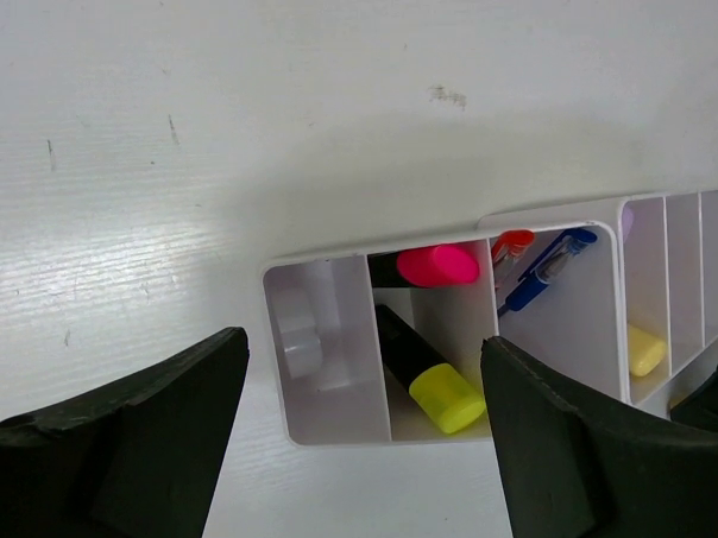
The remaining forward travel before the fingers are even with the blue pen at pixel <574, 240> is 6.5 centimeters.
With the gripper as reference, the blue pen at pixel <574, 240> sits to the right.
